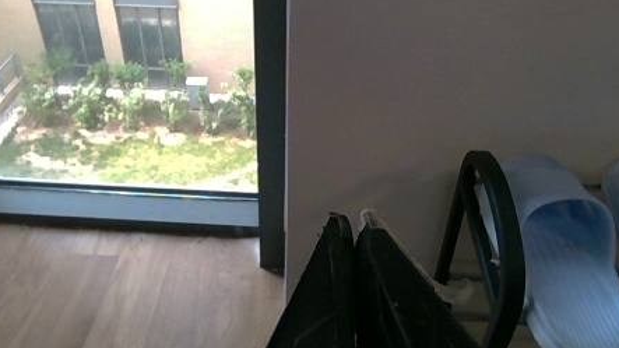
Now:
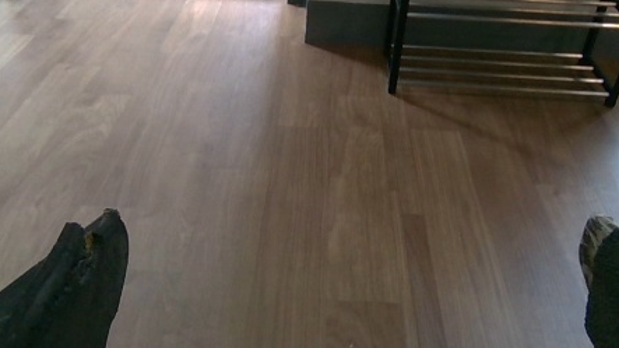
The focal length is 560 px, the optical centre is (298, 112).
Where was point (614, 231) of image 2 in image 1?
on the gripper
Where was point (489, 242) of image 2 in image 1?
hidden
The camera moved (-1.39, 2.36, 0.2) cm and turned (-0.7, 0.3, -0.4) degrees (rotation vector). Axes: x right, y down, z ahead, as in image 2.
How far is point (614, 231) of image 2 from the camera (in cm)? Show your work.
In image 1: it moves with the camera, so can't triangulate
Estimated depth ≈ 9.1 cm
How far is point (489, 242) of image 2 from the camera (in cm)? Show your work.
In image 1: hidden, so can't triangulate
Estimated depth ≈ 80.1 cm
